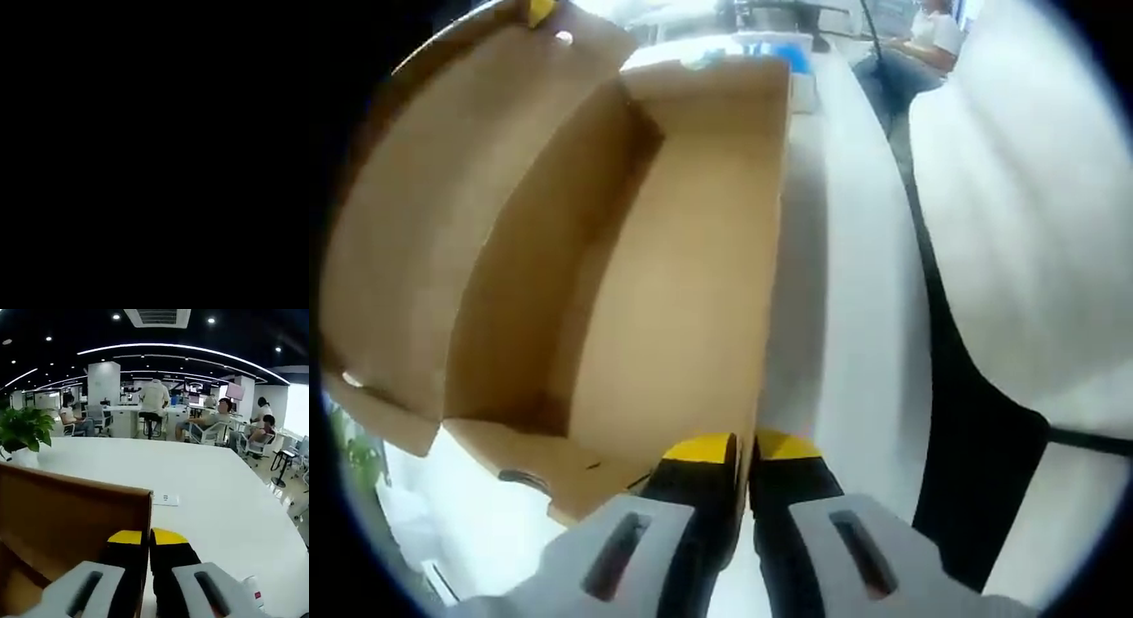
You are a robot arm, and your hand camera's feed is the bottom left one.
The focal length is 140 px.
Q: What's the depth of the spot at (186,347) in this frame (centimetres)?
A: 295.4 centimetres
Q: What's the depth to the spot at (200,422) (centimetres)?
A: 226.1 centimetres
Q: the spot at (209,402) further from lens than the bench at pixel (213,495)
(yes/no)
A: yes
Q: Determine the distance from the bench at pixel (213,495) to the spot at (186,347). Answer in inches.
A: 164.5 inches
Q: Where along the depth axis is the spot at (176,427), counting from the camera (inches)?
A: 106.8 inches
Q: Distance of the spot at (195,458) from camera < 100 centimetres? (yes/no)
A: yes
